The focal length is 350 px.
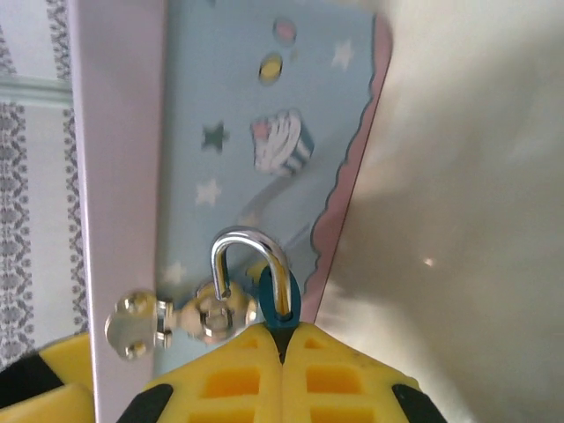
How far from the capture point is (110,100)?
6.9 cm

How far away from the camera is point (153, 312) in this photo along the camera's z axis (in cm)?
9.6

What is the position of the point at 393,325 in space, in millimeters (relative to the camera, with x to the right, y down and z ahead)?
(31, 31, 98)

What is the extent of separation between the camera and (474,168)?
75mm

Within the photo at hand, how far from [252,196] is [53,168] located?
2.409ft

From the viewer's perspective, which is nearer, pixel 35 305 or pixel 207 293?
pixel 207 293

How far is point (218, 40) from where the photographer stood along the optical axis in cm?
7.7

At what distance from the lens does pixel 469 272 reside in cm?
7.7

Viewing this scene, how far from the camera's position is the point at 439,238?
8.3 cm

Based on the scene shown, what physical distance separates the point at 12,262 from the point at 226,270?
71.0cm

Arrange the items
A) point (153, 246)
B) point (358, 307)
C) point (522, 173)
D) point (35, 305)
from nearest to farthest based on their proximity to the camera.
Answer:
point (522, 173), point (153, 246), point (358, 307), point (35, 305)

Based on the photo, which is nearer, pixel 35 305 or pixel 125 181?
pixel 125 181

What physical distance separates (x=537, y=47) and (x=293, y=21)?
5.2cm

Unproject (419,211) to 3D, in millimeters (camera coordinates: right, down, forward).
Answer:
(35, -1, 88)

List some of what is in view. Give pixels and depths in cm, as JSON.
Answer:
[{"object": "tiny padlock", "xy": [284, 304], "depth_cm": 9.3}]

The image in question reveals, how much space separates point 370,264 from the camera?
4.12 inches

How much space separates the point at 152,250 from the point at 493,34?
0.09 meters

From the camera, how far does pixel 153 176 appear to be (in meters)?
0.08
